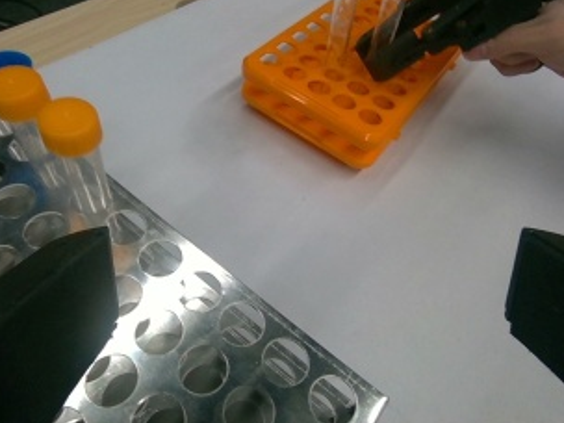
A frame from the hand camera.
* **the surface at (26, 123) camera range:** 15.3 cm
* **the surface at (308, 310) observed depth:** 25.3 cm
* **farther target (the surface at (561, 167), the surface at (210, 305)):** the surface at (561, 167)
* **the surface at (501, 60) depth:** 31.6 cm
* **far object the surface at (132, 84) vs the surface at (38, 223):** the surface at (132, 84)
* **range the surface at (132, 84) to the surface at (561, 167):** 38.8 cm
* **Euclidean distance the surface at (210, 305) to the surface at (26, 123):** 10.2 cm
